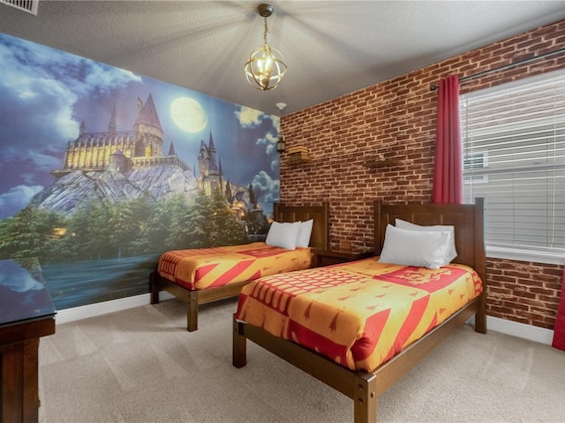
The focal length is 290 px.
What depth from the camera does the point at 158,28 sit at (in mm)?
2718

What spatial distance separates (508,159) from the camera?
118 inches

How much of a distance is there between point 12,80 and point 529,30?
5.14 metres

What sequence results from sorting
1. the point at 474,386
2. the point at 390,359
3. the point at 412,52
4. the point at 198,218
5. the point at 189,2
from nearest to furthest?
1. the point at 390,359
2. the point at 474,386
3. the point at 189,2
4. the point at 412,52
5. the point at 198,218

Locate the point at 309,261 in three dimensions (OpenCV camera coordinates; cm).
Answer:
(40, 74, 421)

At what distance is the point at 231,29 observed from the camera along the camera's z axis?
275cm

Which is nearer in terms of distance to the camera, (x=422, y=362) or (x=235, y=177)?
(x=422, y=362)

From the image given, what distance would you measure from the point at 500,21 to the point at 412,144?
137 cm

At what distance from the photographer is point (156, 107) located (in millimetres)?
3861

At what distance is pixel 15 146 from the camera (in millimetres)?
2886

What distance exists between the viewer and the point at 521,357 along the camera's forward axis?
2.41 m

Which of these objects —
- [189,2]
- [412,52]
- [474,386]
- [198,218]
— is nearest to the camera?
[474,386]

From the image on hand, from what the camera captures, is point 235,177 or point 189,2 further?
point 235,177

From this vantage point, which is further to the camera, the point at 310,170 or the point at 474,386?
the point at 310,170

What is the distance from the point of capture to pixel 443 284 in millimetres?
2318

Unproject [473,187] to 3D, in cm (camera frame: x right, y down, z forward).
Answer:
(214, -27, 323)

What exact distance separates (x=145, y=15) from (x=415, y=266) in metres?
3.46

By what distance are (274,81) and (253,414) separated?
366 centimetres

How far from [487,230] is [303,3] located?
2.93 metres

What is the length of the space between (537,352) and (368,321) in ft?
6.78

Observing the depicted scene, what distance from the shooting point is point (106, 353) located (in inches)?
96.2

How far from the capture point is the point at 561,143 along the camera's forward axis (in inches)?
106

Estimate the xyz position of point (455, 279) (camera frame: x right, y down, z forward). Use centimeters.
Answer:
(150, 59, 251)
